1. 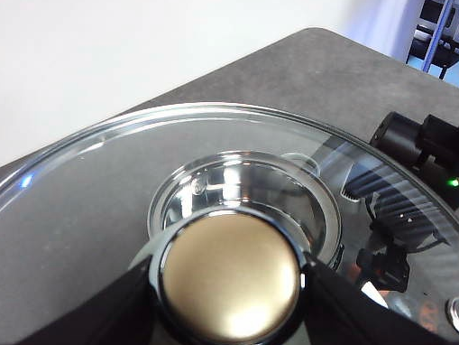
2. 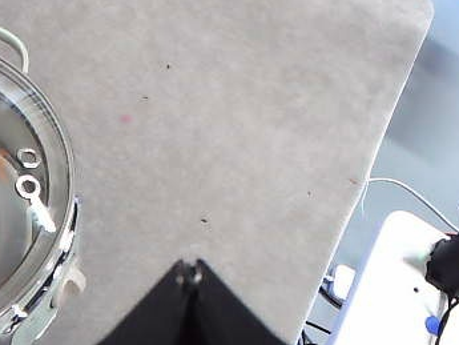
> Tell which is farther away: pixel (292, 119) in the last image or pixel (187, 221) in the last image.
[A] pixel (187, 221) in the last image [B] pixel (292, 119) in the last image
B
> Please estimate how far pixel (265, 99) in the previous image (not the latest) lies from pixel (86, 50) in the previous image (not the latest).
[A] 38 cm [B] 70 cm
A
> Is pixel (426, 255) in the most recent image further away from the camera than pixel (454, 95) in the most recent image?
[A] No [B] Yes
A
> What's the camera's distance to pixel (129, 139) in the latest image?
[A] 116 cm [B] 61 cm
B
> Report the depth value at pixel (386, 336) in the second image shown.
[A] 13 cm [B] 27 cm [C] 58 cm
C
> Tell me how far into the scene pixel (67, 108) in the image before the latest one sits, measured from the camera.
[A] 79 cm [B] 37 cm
A
